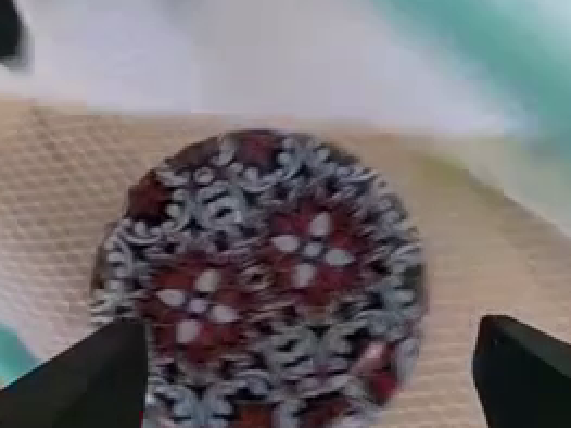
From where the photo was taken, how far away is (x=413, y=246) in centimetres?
12.5

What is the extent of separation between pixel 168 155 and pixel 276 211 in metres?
0.049

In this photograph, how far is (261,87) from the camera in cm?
16.9

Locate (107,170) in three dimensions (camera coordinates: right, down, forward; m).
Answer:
(-0.042, -0.010, 0.166)

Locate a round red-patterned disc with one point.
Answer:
(259, 292)

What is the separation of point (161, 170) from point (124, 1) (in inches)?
2.72

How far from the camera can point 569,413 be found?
0.268 ft

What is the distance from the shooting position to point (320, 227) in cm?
12.7

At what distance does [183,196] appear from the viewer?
0.430ft

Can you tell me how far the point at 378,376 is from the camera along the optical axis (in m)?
0.119

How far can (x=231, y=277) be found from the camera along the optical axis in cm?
12.6

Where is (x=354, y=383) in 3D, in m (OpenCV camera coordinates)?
(0.012, 0.029, 0.119)

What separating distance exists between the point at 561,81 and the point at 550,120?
0.010 metres

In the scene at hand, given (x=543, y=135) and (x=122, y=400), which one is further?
(x=543, y=135)

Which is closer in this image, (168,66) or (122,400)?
(122,400)

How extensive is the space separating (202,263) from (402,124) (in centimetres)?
6.4

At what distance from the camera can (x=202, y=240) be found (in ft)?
0.420

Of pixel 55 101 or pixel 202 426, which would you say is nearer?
pixel 202 426
